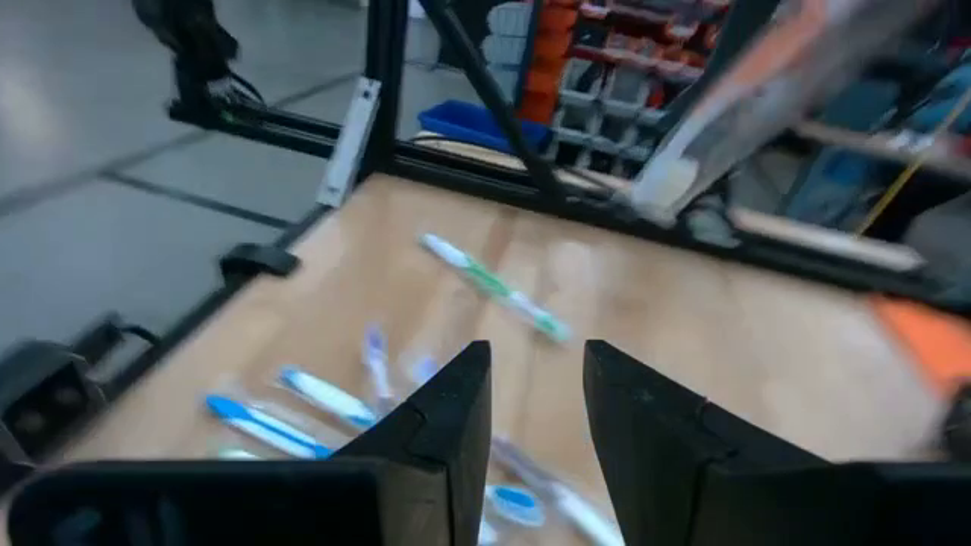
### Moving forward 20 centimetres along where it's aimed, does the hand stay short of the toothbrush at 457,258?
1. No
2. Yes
2.

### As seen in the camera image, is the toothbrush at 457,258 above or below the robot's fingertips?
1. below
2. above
2.

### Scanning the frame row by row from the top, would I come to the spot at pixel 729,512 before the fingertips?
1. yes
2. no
2.

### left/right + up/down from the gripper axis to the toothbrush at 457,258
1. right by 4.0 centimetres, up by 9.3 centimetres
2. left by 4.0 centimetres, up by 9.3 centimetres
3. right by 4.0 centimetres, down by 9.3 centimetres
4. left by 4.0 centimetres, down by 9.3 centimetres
4.

